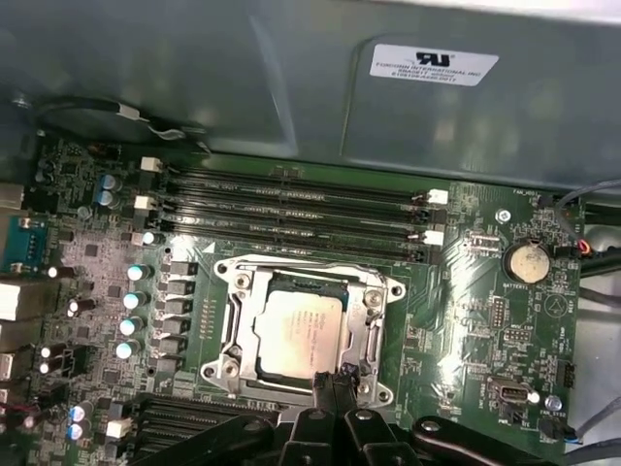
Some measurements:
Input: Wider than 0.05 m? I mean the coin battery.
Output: Nope
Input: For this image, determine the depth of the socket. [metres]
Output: 0.201
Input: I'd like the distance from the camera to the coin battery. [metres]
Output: 0.201
